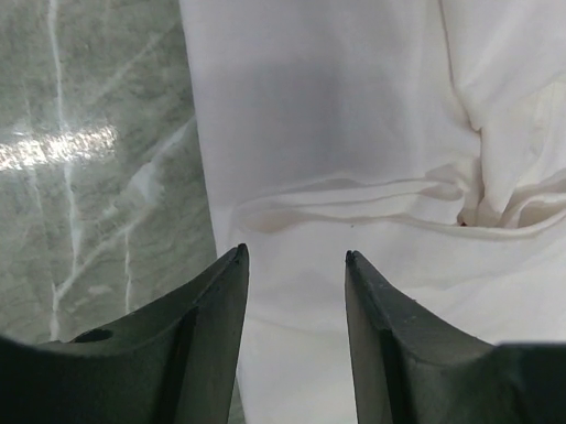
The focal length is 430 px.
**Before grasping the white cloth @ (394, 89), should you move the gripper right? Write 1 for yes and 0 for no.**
1

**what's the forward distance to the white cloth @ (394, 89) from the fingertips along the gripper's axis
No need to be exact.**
7 centimeters

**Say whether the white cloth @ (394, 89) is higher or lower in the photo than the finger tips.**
higher

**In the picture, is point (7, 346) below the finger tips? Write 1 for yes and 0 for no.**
1

